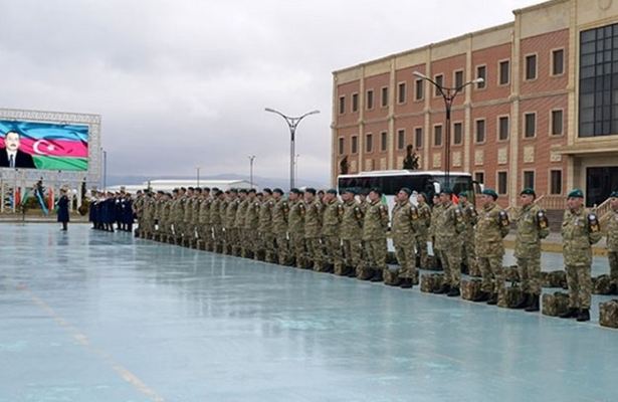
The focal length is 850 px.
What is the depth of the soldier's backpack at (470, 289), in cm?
1227.3
